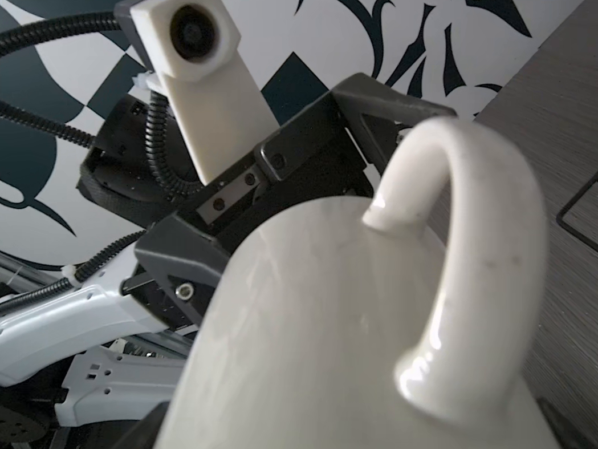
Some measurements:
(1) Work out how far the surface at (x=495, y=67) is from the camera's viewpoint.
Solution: approx. 66.4 centimeters
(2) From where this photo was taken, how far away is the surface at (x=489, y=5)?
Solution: approx. 60.7 centimeters
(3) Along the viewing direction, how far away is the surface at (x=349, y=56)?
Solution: approx. 61.6 centimeters
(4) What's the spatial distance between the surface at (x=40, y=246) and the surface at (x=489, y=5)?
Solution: approx. 83.8 centimeters
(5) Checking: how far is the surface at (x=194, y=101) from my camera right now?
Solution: approx. 18.1 centimeters
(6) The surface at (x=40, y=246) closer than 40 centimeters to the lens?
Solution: no
